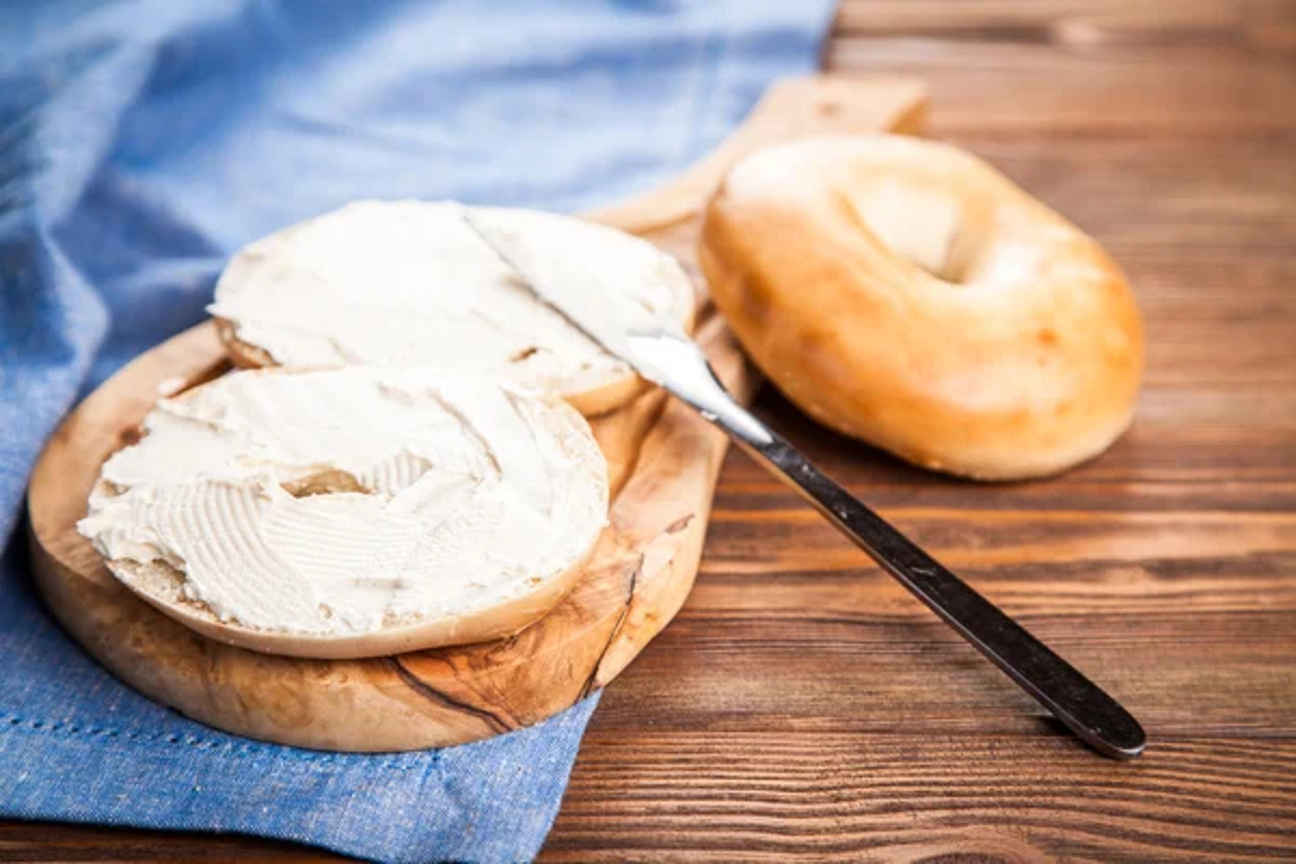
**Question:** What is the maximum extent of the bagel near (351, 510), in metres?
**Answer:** 0.100

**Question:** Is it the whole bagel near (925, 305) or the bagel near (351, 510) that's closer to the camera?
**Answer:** bagel

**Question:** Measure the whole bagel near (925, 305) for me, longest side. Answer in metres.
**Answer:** 0.107

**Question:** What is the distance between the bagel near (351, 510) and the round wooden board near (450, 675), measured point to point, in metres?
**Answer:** 0.037

